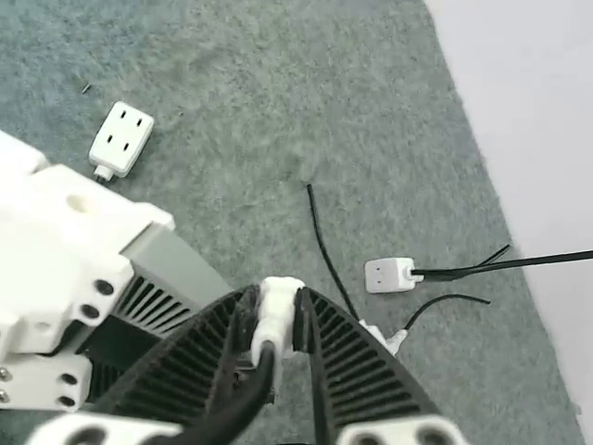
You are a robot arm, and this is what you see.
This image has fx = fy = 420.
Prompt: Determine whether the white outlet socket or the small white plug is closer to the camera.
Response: small white plug

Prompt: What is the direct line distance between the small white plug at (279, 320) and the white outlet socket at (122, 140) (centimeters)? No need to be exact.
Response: 24

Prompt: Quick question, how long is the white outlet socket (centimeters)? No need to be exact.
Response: 6

